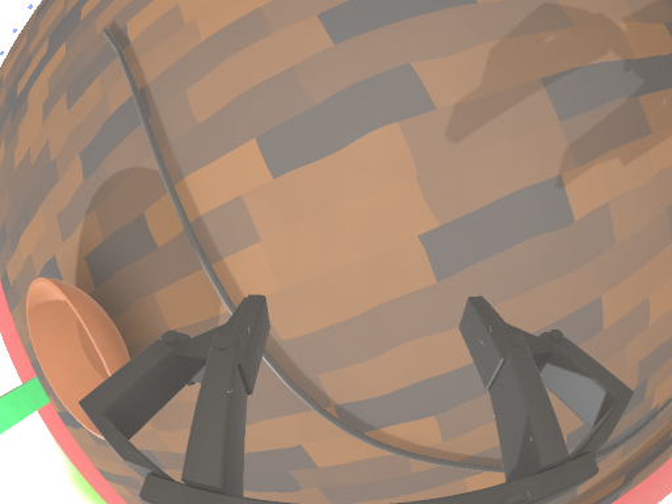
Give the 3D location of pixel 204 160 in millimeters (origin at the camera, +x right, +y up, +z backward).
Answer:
(-66, 46, -132)

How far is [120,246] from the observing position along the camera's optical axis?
0.487ft

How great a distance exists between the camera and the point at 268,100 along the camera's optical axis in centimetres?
12.3

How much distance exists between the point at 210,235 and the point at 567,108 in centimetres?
19.1

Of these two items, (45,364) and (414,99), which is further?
(45,364)

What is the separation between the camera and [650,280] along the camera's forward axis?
10.4 cm

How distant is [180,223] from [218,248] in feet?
0.088

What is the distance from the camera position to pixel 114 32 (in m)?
0.127

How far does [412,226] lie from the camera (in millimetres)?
123

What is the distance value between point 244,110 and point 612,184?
192 mm

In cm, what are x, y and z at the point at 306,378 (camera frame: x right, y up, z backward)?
(-1.5, -6.6, -14.2)

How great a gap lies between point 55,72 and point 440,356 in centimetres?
37.0

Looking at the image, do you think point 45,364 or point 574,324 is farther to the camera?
point 45,364

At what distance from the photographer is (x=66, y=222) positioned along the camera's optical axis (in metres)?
0.156

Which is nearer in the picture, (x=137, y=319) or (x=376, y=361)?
(x=376, y=361)

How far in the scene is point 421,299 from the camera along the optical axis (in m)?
0.127

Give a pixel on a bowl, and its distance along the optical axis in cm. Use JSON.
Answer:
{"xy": [71, 341], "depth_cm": 16.3}

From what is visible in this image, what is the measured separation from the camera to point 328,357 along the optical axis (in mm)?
138
